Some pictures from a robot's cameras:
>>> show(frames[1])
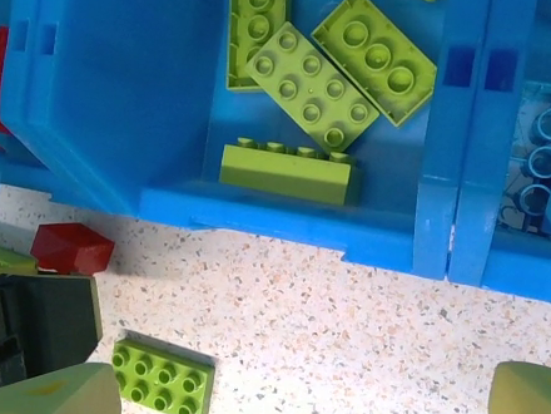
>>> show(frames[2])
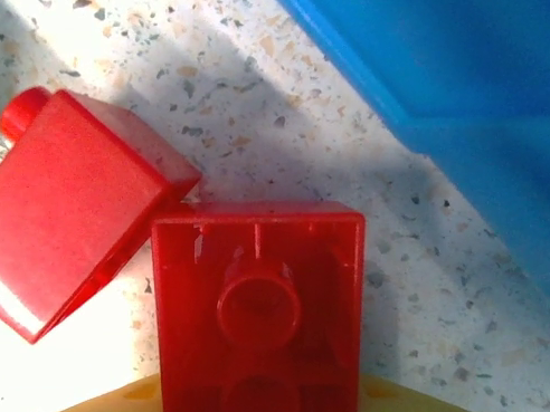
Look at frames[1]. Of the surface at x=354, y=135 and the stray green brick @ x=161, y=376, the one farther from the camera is the stray green brick @ x=161, y=376.
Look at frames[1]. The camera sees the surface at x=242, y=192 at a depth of 0.231 m.
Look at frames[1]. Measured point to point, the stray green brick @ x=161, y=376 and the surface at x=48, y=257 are 0.097 m apart.
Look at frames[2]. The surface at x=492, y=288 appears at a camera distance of 0.092 m.
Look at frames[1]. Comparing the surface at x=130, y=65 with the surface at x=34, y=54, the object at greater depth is the surface at x=130, y=65.
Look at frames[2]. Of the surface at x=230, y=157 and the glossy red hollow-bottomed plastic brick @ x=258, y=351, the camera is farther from the surface at x=230, y=157.
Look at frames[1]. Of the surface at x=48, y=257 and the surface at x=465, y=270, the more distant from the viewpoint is the surface at x=48, y=257.
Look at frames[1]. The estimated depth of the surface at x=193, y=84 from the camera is 0.260 m.
